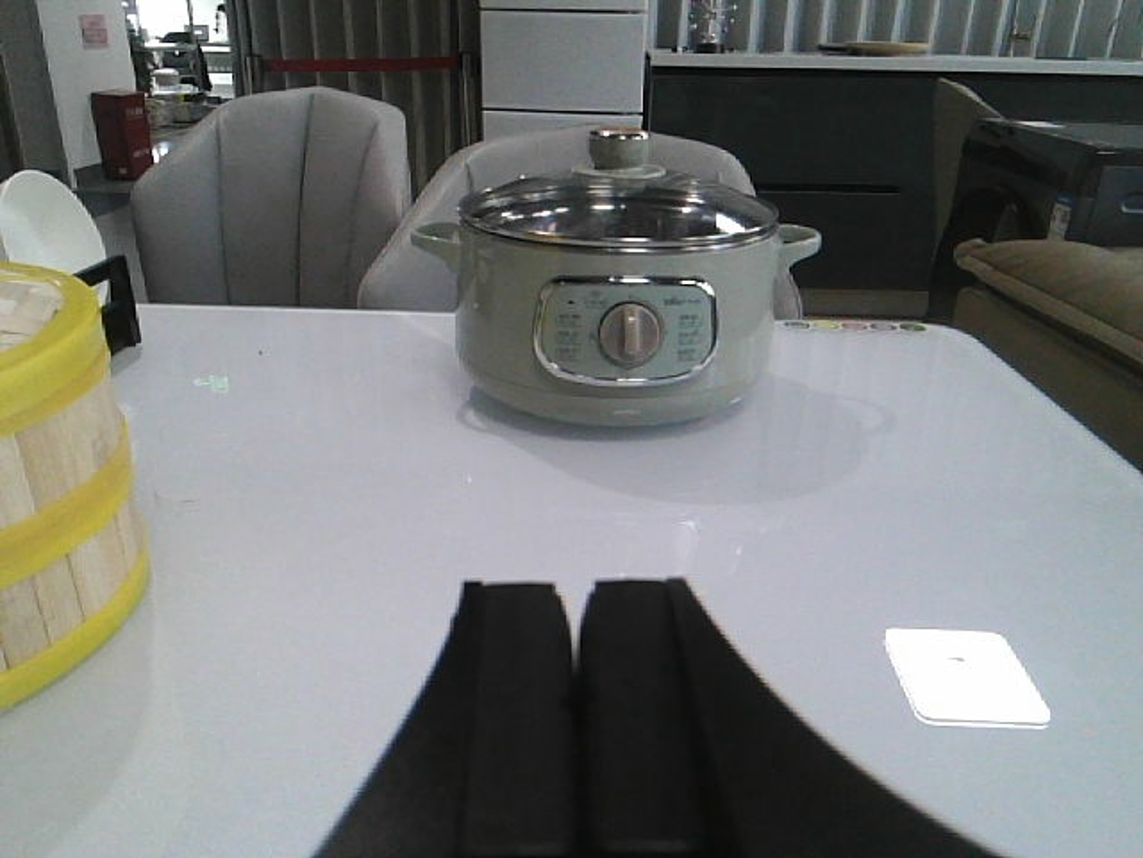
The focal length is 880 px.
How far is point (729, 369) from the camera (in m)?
0.61
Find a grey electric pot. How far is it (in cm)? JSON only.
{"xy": [617, 281], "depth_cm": 56.2}
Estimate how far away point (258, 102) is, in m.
1.49
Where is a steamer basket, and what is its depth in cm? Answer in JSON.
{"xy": [74, 546], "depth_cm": 38.7}
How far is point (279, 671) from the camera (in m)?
0.40
